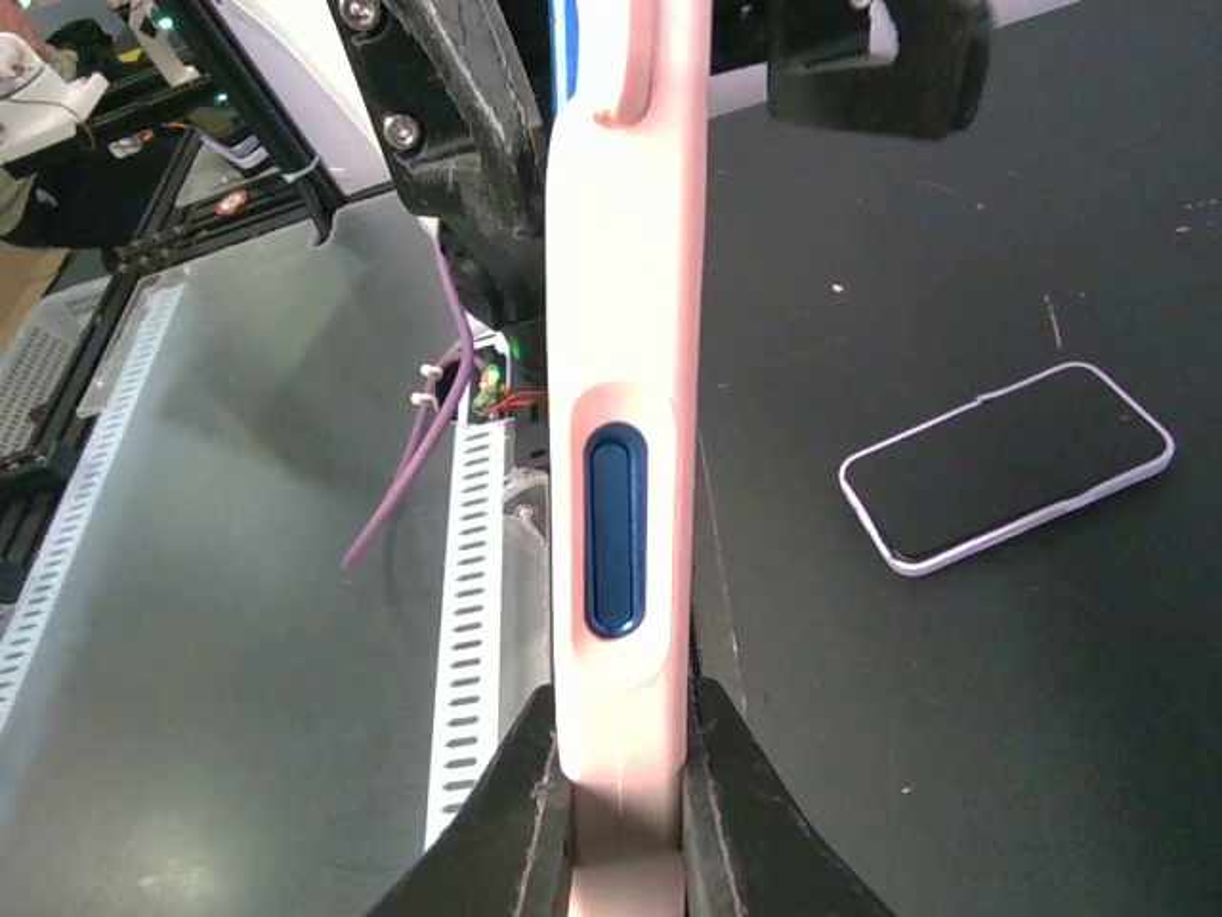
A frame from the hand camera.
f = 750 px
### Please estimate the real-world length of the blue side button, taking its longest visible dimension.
0.8 inches

